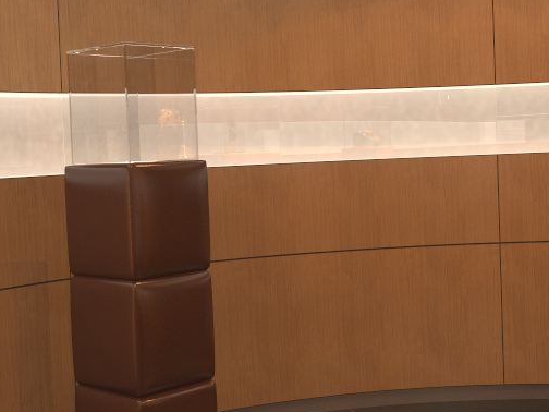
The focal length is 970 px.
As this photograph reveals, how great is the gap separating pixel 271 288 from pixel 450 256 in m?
1.09

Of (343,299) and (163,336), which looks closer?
(163,336)

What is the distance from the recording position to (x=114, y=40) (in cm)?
488

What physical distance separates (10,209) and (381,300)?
2.28 m

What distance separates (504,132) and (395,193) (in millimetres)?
724

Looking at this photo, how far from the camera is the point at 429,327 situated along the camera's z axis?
5.73 metres

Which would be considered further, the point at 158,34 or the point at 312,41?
the point at 312,41

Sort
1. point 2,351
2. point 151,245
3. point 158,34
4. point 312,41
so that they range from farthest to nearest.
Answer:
point 312,41 → point 158,34 → point 2,351 → point 151,245

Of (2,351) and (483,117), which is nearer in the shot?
(2,351)

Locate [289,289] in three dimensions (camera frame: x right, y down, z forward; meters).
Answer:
(0.08, 0.47, 5.50)

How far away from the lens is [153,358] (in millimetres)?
4009

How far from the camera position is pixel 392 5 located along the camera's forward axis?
5.60 metres

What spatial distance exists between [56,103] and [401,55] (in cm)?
207

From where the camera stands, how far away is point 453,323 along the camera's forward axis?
5.75 meters

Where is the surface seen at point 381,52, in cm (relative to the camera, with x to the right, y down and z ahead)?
(61, -88, 560)

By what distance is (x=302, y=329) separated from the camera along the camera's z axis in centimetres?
554

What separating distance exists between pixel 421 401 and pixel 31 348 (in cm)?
242

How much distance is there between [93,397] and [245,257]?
1.46 meters

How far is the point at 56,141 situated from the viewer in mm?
4658

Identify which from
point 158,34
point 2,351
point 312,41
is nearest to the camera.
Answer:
point 2,351

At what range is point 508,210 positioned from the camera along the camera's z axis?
573 cm

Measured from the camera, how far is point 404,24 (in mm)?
5617

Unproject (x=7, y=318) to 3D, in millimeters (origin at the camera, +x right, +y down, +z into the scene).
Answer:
(-1249, 528, 4446)
